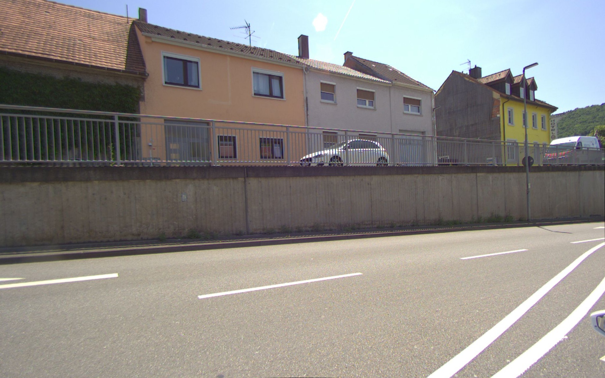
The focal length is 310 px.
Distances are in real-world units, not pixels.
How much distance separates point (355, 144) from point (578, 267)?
23.7 ft

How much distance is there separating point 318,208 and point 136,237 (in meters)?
5.61

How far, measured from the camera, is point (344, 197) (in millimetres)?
11368

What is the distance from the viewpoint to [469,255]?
745cm

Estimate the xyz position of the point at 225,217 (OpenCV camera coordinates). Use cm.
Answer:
(-234, 75, 913)

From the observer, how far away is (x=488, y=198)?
16234mm

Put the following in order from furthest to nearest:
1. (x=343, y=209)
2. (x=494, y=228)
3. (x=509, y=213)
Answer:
(x=509, y=213), (x=494, y=228), (x=343, y=209)

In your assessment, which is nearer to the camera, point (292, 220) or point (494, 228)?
point (292, 220)

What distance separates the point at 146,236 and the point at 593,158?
30.5m

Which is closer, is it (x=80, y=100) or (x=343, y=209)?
(x=343, y=209)

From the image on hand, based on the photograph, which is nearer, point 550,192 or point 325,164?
point 325,164

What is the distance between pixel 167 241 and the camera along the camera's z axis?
802 cm

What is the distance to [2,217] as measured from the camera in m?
6.70

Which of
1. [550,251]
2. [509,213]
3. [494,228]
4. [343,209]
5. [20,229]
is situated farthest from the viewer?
[509,213]

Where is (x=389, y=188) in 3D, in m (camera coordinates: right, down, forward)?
(3.45, -0.10, 12.57)

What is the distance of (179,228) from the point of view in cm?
849

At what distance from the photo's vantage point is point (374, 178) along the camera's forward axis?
12157 millimetres

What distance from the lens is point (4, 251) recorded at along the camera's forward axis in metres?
6.34

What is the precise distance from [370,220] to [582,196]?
20052mm

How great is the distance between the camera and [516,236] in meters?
10.9

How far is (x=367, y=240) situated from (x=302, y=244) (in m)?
2.17

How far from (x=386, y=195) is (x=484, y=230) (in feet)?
13.6

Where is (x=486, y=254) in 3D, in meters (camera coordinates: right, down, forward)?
(4.43, 1.48, 7.54)
